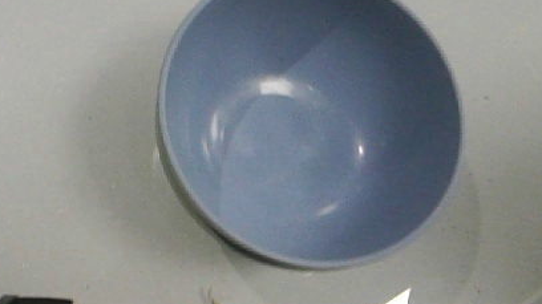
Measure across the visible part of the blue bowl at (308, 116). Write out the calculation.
Real size ≈ 12.9 cm
Edge pixels: (158, 117), (460, 117)
Apparent size = 460 - 158 = 302 px
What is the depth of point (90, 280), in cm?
32.3
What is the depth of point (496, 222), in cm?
34.4
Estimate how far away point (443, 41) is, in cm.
36.1
